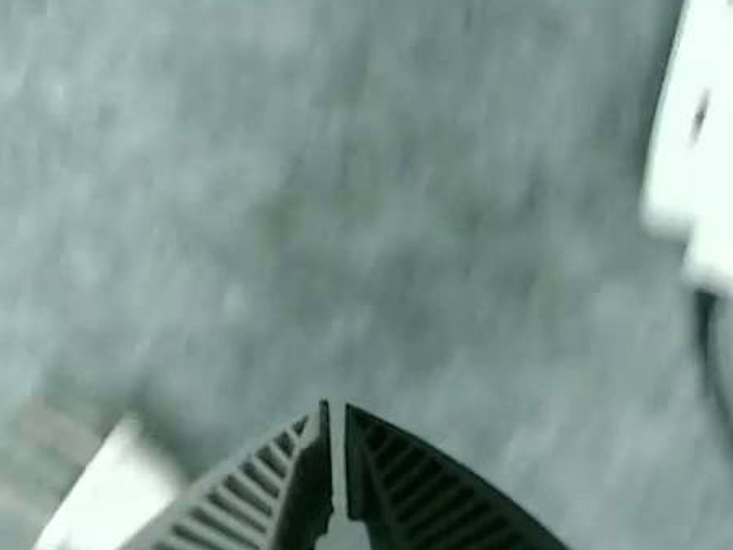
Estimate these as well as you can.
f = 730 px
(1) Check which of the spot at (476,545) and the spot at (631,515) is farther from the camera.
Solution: the spot at (631,515)
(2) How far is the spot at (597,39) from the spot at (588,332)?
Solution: 5.8 centimeters
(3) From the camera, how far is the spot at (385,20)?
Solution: 13.8 centimeters
